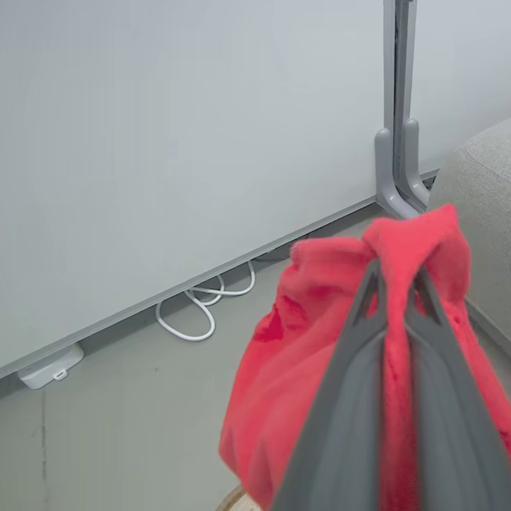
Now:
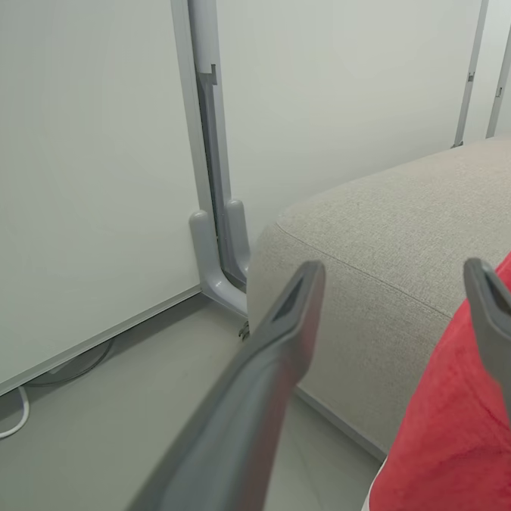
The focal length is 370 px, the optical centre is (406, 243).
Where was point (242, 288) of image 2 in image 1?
[409, 202]
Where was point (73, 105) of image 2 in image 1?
[300, 28]
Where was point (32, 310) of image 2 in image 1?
[262, 203]
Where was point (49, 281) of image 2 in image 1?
[275, 182]
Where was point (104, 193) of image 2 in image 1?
[317, 110]
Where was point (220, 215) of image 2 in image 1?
[398, 133]
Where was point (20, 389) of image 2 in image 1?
[248, 263]
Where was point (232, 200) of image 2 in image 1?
[409, 119]
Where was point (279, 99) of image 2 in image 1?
[466, 14]
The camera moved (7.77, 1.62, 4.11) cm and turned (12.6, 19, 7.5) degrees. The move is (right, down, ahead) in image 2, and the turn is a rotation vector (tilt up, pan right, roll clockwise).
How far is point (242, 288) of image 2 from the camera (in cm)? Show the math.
Match in image 1: (409, 202)
Lens distortion: small
With the camera's turn undone = (409, 202) rotated by (-12.6, -19, -7.5) degrees = (282, 293)
Parallax in x = 282 - 242 = 40 px
Pixels from centre = 282 - 406 = -124 px
Depth = (focal length * move right - pixels from centre * move ahead) / parallax = (370 * 7.77 - (-124) * 4.11) / 40 = (2874.9 - (-509.64)) / 40 = 3384.54 / 40 = 84.6 cm
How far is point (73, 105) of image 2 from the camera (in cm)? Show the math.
Match in image 1: (300, 28)
Lens distortion: too large to triangulate
Estimated depth: about 48.7 cm
